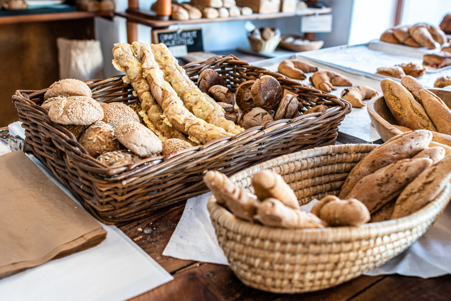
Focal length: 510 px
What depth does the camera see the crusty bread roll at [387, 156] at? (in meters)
About 0.691 m

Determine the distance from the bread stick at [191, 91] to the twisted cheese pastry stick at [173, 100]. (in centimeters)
About 6.8 cm

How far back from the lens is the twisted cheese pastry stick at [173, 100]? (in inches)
About 35.6 in

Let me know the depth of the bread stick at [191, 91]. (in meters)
About 0.962 m

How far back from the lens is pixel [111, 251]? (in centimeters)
About 67.2 cm

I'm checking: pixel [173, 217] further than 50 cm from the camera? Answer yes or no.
Yes

